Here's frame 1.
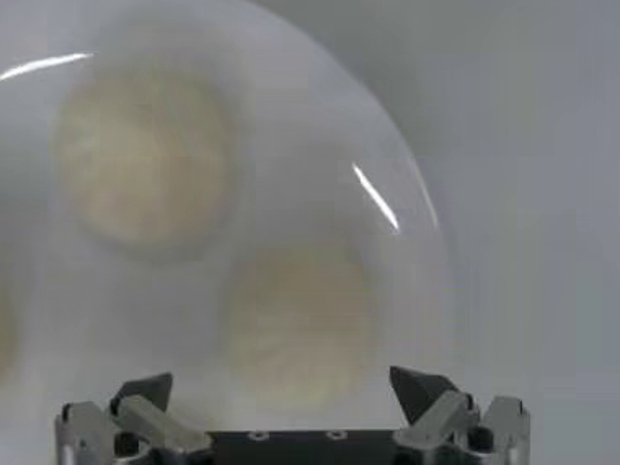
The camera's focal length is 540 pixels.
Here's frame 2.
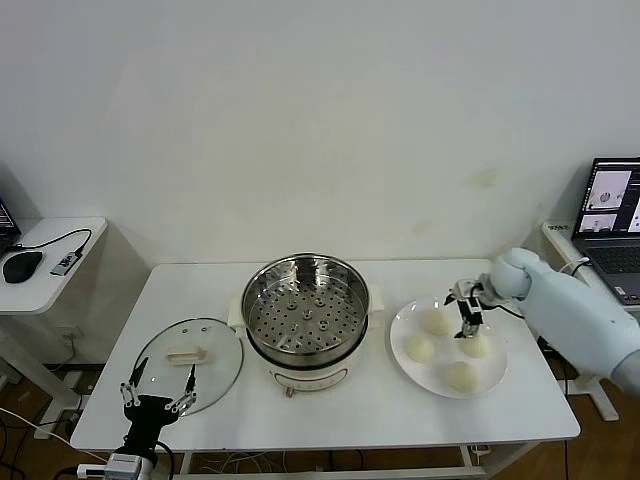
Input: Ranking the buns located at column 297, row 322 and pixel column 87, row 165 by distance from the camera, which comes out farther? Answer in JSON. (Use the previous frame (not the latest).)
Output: {"result": "buns located at column 297, row 322"}
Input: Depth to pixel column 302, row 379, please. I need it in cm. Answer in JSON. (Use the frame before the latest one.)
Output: {"result_cm": 28.0}
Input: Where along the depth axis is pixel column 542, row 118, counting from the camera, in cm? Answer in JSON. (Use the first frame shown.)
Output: {"result_cm": 36.1}
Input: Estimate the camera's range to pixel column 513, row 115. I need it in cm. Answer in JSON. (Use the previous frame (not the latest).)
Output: {"result_cm": 35.2}
